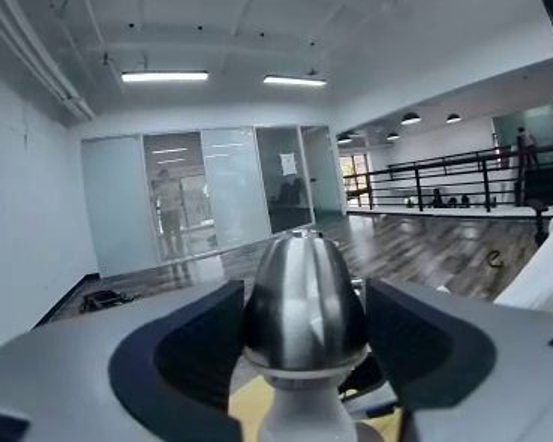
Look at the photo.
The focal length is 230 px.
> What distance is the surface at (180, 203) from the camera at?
The z-distance from the camera to the surface at (180, 203) is 419.7 cm.
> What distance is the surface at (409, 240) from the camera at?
The z-distance from the camera to the surface at (409, 240) is 306.7 cm.
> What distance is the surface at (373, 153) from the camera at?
The z-distance from the camera to the surface at (373, 153) is 618.0 cm.
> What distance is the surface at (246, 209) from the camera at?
The z-distance from the camera to the surface at (246, 209) is 471.2 cm.
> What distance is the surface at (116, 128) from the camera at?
The z-distance from the camera to the surface at (116, 128) is 350.4 cm.
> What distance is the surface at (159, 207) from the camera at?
The z-distance from the camera to the surface at (159, 207) is 404.3 cm.
